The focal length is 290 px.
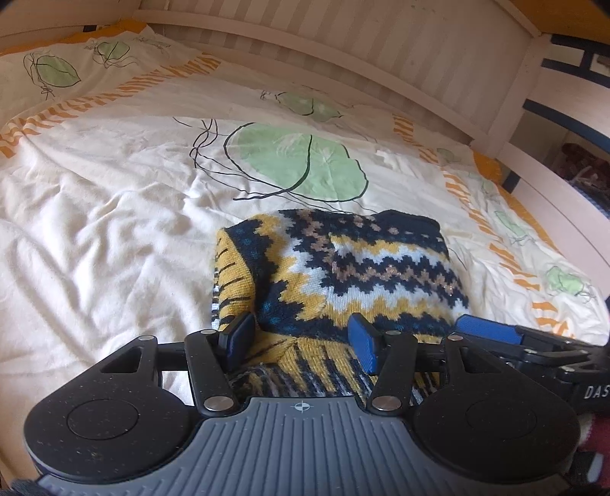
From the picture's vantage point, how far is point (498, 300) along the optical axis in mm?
315

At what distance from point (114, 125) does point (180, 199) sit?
0.215 metres

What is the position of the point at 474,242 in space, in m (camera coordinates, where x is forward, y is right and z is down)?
(0.440, 0.305, -0.025)

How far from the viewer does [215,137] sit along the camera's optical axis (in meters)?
0.381

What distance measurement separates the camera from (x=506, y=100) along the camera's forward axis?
101.0 centimetres

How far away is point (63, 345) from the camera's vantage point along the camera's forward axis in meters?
0.103

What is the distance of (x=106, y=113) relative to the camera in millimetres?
332

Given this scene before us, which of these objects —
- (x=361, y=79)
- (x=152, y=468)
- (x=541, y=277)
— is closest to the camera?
(x=152, y=468)

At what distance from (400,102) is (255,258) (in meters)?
1.276

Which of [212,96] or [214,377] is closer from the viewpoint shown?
[214,377]

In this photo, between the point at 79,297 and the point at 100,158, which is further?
the point at 100,158

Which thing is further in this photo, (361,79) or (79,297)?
(361,79)

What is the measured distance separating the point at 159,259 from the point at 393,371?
0.163 m

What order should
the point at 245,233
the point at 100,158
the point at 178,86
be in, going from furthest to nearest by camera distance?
the point at 178,86
the point at 100,158
the point at 245,233

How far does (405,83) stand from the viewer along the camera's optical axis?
1.036 meters

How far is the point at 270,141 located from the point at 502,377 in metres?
0.446

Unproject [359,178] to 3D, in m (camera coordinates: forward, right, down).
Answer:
(0.454, 0.095, -0.128)

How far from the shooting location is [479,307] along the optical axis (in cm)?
26.9

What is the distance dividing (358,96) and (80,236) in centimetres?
122.8

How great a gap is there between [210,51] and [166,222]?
114.6 centimetres

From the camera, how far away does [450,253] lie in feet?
1.104

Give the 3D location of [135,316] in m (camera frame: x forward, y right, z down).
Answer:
(0.137, -0.093, 0.034)

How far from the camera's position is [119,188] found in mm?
217
